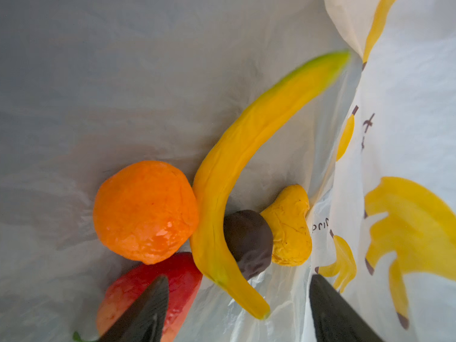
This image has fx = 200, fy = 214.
With only the camera's flash lighting them and equally reflective surfaces, which should I tell someone will look brighter, the orange near (x=144, y=212) or the yellow pear? Answer in JSON.
Answer: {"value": "the orange"}
In a camera coordinate system whose z axis points into the scene, would the yellow pear sit at a lower z than the orange near (x=144, y=212)? Answer in JSON.
Answer: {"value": "no"}
If a gradient fades the image to black at its top edge, which of the red fruit near (x=185, y=281) or the yellow pear would be dimmed more? Answer in JSON.
Answer: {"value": "the yellow pear"}
Suppose the orange near (x=144, y=212) is pushed on its right side, camera view. Does it slide toward the banana? Answer in JSON.
Answer: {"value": "no"}
Holding the gripper still, which way must the yellow pear be shifted, left or right as the camera sees it, to end up at the gripper? Answer in JSON.
Answer: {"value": "left"}
If y coordinates were measured upward from the bottom edge of the photo, which of the yellow pear or the red fruit near (x=185, y=281) would have the smaller y? Answer in JSON.
Answer: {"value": "the red fruit"}
